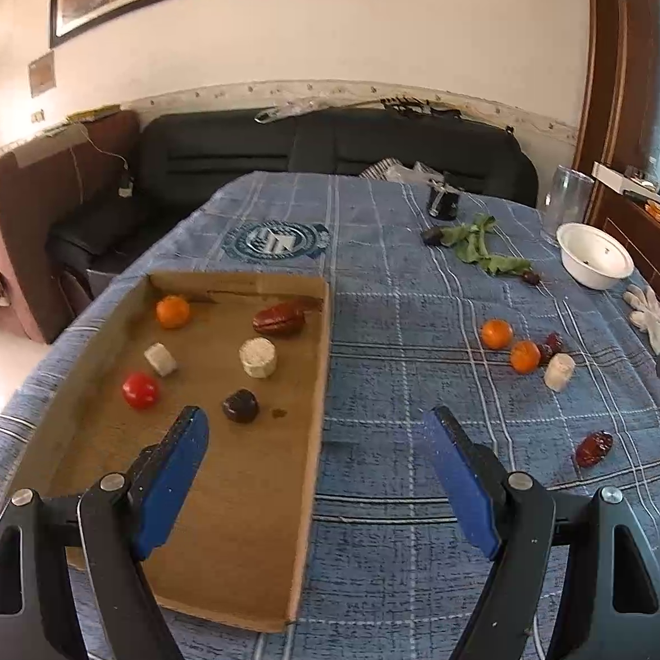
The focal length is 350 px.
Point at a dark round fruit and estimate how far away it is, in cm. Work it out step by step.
Position in the image: (240, 405)
Edge pixels: (229, 395), (254, 420)
Apparent size = sqrt((254 - 229)**2 + (420 - 395)**2) = 35 px
True size ~ 2.6 cm
Depth = focal length * true size / apparent size = 350 * 2.6 / 35 = 26.0 cm
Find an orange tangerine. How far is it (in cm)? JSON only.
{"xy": [173, 312], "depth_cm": 31.9}
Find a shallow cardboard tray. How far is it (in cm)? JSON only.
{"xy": [319, 390], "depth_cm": 24.2}
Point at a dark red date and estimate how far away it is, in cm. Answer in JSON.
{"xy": [278, 321], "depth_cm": 31.6}
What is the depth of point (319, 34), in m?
1.185
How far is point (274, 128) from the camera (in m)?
1.285
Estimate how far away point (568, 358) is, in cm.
27.1
